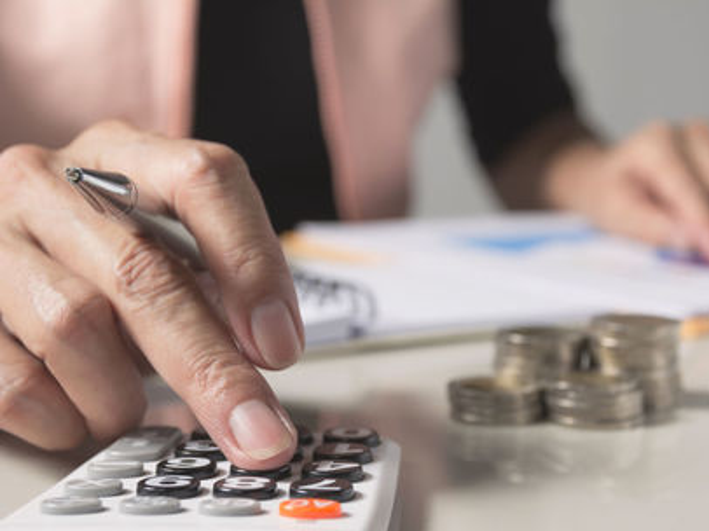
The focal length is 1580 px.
Query: Can u tell how long the gray calculator key seen at x=144, y=444 is
[cm]
Result: about 1.8 centimeters
Query: What's the distance to the gray calculator key seen at x=144, y=444 from the camera position (cm)?
Result: about 36.2 centimeters
Query: Need depth of the pen from the camera. [cm]
Result: about 37.0 centimeters
